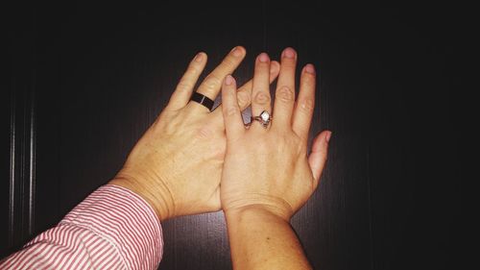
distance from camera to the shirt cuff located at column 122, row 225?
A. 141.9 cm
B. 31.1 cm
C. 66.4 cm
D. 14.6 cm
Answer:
B
